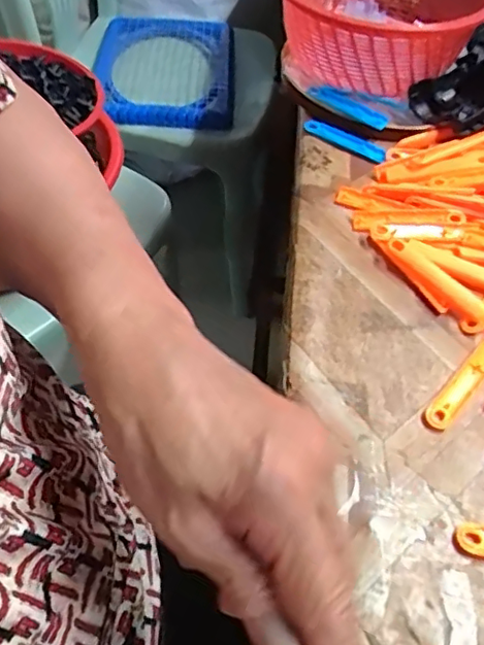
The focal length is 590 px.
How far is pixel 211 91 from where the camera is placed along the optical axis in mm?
994

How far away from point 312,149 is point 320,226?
0.274 ft

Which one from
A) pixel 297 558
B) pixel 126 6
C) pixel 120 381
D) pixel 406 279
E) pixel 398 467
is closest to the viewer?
pixel 297 558

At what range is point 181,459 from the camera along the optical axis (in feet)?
0.659

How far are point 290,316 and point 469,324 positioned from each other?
0.360 feet

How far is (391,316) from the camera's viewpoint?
0.373 metres

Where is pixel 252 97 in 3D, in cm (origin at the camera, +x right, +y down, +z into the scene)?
(2.3, -49.8, 127.6)

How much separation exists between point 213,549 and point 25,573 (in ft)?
0.294

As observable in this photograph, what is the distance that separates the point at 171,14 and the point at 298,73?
74.3 cm

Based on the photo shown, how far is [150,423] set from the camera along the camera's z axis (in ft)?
0.678

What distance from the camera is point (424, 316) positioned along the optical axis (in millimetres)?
375

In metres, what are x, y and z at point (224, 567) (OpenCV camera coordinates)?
(-0.006, 0.083, 0.204)

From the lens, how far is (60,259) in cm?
26.0

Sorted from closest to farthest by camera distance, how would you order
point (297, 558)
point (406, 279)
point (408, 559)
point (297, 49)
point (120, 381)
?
1. point (297, 558)
2. point (120, 381)
3. point (408, 559)
4. point (406, 279)
5. point (297, 49)

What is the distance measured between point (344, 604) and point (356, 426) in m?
0.134

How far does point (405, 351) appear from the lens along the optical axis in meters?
0.359

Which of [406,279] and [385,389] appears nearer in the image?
[385,389]

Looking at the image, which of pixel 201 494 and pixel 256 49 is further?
pixel 256 49

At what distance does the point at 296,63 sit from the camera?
0.509 meters

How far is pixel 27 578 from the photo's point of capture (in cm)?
23.9

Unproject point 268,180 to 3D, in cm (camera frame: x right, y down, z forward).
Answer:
(4.7, -25.4, 104.1)

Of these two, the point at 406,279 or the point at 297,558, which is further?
the point at 406,279

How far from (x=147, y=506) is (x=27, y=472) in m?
0.068
